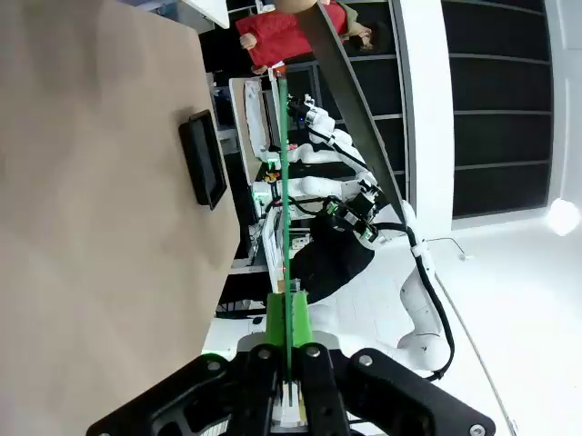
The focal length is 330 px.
Between pixel 452,152 and pixel 406,50, the one that lies farther from the camera is pixel 452,152.
Pixel 323,361 appears at a camera distance of 101 mm.
From the camera's viewpoint, the closer of pixel 155,17 and pixel 108,333 is pixel 108,333.
The direct distance between pixel 556,221 and pixel 100,293 works out to 3368 mm.
